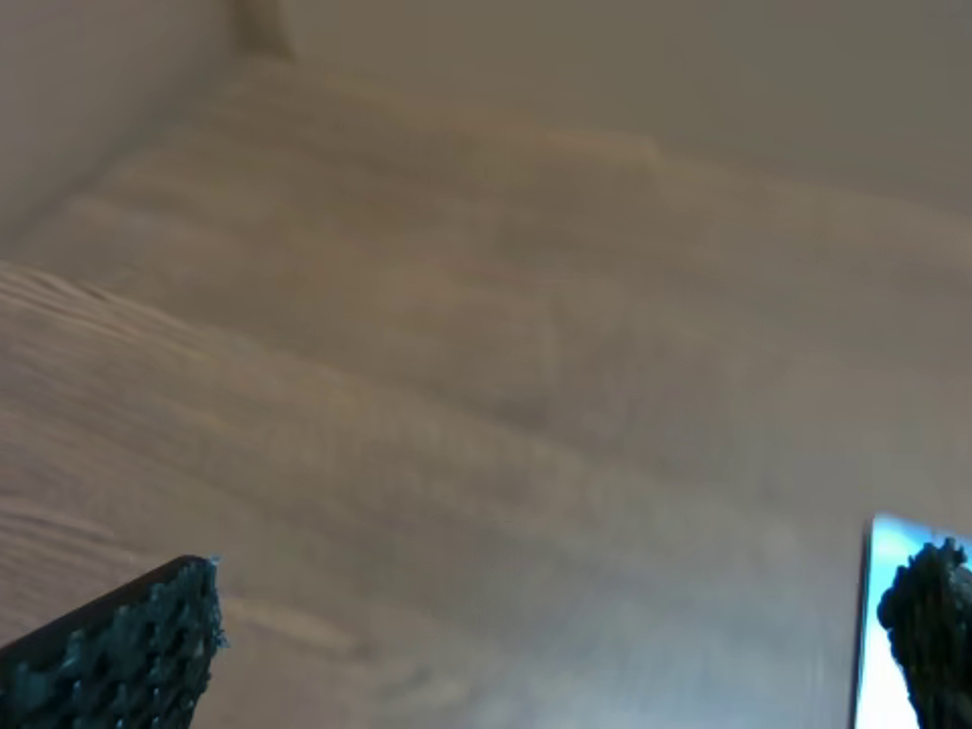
Lateral shift needed to align the end effector with the phone? Roughly is fine. Write numbers in words.
right: twenty-two centimetres
find the forward offset of the phone from the fingertips along the gripper's axis
Roughly is fine. Write numbers in words.
twenty-five centimetres
